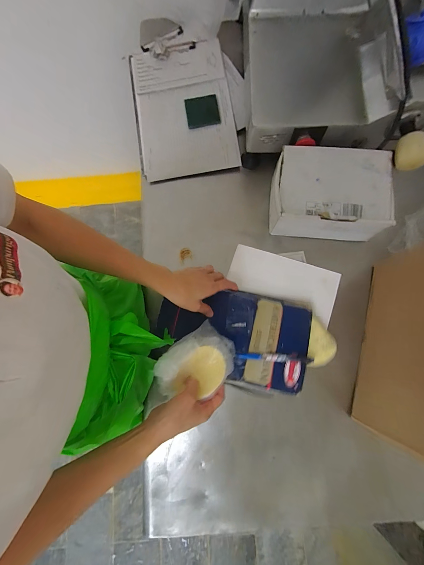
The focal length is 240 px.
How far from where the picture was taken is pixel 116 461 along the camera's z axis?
0.30 m

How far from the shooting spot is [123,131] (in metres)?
0.74

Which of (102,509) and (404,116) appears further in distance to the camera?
(102,509)

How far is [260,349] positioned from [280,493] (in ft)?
0.81

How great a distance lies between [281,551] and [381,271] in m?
1.26

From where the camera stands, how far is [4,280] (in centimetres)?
17.6

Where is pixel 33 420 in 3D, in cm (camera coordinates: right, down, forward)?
(-13.8, 10.6, 18.8)

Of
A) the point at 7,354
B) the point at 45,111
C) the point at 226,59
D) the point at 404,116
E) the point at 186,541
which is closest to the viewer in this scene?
the point at 7,354

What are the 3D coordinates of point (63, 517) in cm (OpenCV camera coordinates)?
(-15.7, 24.9, 25.8)

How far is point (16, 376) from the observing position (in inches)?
7.10

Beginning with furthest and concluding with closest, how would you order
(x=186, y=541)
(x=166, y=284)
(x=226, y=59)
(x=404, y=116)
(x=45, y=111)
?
(x=186, y=541), (x=45, y=111), (x=226, y=59), (x=404, y=116), (x=166, y=284)

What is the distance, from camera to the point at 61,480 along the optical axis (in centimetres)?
28.0

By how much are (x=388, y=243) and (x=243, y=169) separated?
331mm

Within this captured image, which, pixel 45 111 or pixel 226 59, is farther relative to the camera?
pixel 45 111

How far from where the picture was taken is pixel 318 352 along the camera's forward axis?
0.43m

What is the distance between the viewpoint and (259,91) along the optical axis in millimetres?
587

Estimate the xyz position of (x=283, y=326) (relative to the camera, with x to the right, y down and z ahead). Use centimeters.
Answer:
(13.0, 8.0, 44.2)

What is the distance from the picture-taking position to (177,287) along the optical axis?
1.259ft

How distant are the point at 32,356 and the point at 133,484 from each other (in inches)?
48.99

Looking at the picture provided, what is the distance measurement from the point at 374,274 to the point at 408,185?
0.28 metres

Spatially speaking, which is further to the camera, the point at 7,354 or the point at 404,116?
the point at 404,116

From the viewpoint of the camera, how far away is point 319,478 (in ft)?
1.40

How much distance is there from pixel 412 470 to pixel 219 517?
0.33 metres
